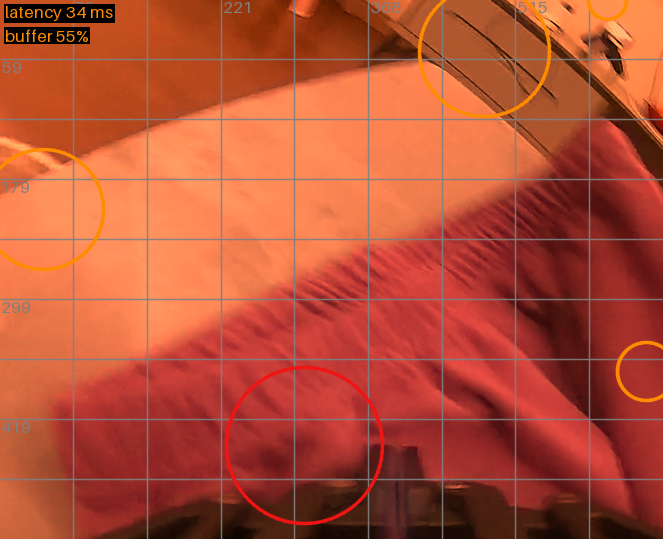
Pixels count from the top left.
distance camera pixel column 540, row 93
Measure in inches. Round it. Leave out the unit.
52
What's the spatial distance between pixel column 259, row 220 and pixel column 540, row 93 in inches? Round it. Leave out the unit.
53
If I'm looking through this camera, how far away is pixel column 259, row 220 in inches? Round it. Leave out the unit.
10
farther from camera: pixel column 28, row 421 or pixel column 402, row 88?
pixel column 402, row 88
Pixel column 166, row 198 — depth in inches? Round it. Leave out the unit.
9
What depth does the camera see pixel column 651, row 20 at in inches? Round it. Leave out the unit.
51
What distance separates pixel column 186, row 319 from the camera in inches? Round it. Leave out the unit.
8
